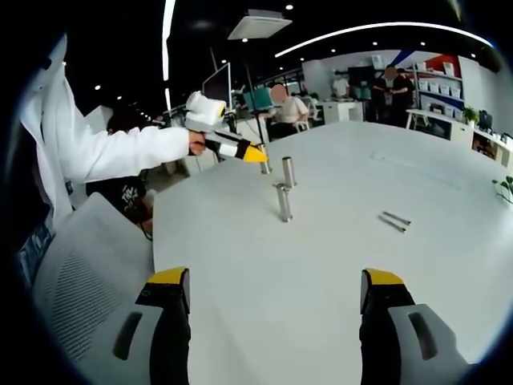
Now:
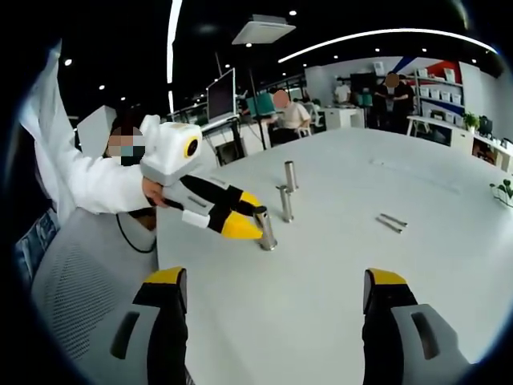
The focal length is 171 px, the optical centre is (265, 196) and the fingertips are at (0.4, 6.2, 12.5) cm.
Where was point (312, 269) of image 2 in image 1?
[312, 270]
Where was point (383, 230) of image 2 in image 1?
[386, 229]
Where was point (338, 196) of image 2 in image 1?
[338, 193]
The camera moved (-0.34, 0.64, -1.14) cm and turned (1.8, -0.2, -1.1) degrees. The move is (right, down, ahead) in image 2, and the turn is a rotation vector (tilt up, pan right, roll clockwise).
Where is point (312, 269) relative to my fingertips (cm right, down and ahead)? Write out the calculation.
Match in image 1: (312, 270)
Lens distortion: small
Corrected for the turn = (312, 270) rotated by (-1.8, 0.2, 1.1) degrees = (312, 277)
Parallax in y = 277 - 269 = 8 px, too small to triangulate
Depth by eye ≈ 19.2 cm
Right of the camera ≈ 5.7 cm
Down from the camera ≈ 8.9 cm
Offset = (right, down, depth) - fingertips = (5.7, 8.9, 19.2) - (0.4, 6.2, 12.5) = (5.3, 2.7, 6.7) cm
Between the fingers? no
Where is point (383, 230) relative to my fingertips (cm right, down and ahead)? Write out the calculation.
Match in image 1: (386, 229)
Lens distortion: too large to triangulate
Depth by eye ≈ 21.1 cm
Right of the camera ≈ 17.9 cm
Down from the camera ≈ 5.2 cm
Offset = (right, down, depth) - fingertips = (17.9, 5.2, 21.1) - (0.4, 6.2, 12.5) = (17.5, -1.0, 8.6) cm
Between the fingers? no
